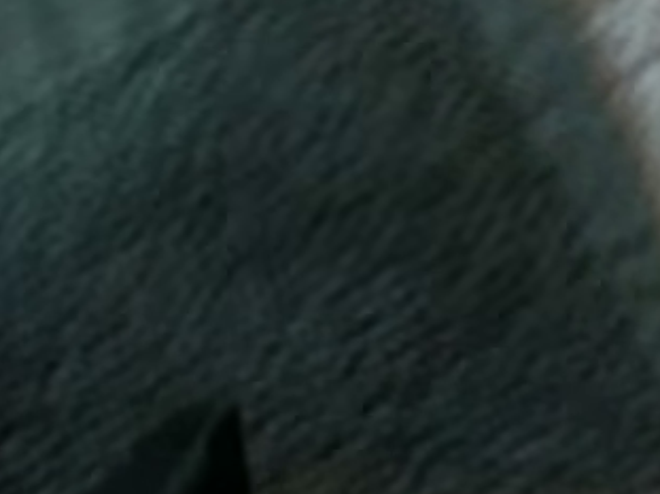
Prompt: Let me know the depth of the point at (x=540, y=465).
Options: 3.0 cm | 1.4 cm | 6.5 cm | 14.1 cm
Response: 14.1 cm

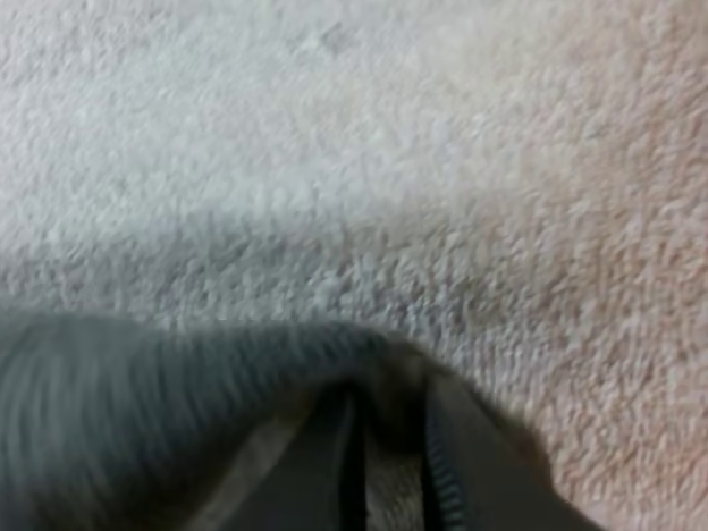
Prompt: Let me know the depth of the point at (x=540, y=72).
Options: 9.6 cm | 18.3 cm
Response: 18.3 cm

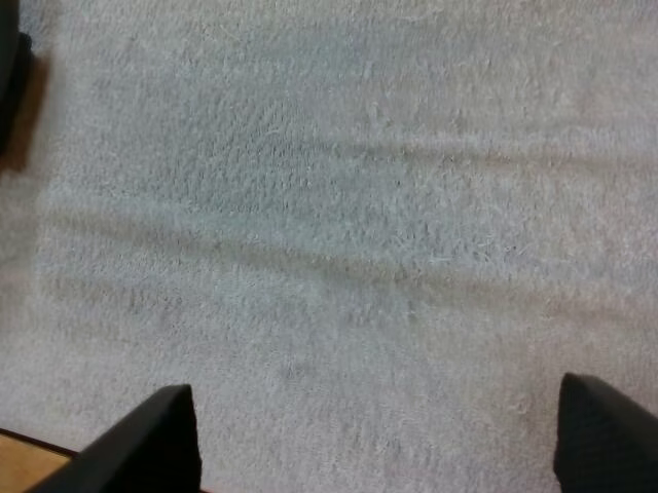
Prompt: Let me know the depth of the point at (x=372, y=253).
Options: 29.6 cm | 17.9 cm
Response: 29.6 cm

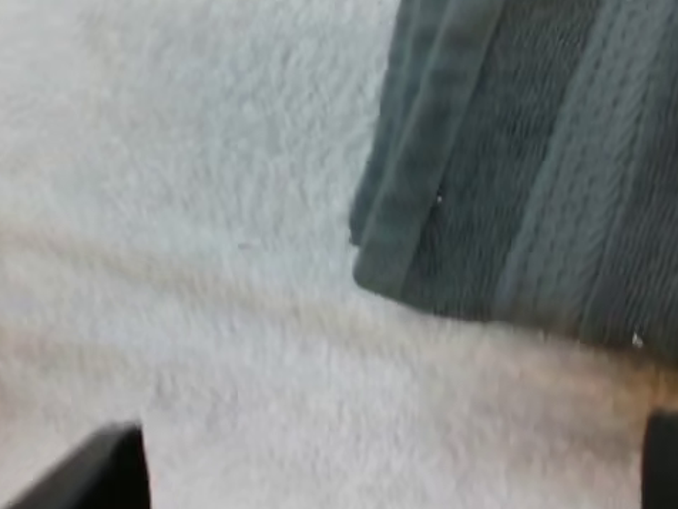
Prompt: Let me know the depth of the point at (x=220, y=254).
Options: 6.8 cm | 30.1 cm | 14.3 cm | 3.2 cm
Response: 30.1 cm

